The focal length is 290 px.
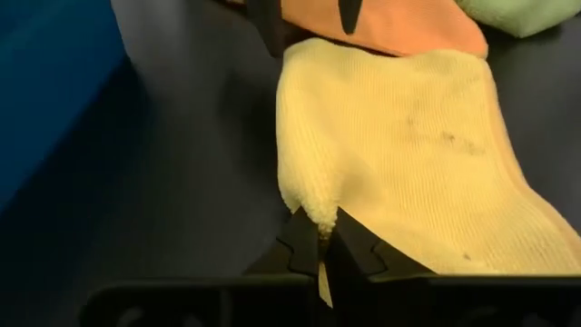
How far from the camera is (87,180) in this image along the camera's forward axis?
0.627 ft

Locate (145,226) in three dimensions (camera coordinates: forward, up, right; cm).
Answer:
(16.9, -3.5, -8.5)

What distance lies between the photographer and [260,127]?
0.217 metres

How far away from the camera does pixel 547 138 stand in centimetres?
20.4

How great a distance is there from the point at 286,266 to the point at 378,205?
109 millimetres

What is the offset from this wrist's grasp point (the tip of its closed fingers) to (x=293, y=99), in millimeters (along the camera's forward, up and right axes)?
(40, 53, -10)

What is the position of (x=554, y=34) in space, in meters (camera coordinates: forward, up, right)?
(0.287, 0.130, 0.257)

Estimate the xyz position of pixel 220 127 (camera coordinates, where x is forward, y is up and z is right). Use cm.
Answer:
(21.8, 2.9, -5.4)

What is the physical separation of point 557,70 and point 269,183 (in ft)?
0.886

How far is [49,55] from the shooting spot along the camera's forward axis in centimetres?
19.7

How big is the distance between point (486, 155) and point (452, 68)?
7.7cm

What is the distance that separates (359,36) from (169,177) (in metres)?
0.193

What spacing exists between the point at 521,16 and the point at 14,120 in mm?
404

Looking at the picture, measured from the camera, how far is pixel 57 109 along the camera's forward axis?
0.210 m

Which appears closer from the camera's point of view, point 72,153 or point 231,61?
point 72,153

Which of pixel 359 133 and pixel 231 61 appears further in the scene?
pixel 231 61

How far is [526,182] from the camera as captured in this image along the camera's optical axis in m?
0.182

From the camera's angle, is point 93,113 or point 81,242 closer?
point 81,242

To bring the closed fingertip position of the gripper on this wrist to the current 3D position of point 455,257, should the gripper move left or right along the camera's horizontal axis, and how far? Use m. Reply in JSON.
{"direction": "right", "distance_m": 0.069}

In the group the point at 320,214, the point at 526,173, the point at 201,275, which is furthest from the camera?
the point at 526,173

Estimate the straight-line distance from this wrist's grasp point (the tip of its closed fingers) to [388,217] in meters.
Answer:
0.063

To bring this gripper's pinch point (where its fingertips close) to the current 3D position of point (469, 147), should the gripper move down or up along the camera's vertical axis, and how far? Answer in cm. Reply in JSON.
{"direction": "up", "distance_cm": 3.1}

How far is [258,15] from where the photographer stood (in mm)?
212

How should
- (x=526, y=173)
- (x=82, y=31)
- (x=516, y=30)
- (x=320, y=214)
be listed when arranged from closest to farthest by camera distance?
(x=320, y=214) < (x=526, y=173) < (x=82, y=31) < (x=516, y=30)

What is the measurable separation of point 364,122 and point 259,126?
7.6 centimetres

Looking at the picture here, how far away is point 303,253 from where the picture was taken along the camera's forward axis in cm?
6.7

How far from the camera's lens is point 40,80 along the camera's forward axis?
19.3 cm
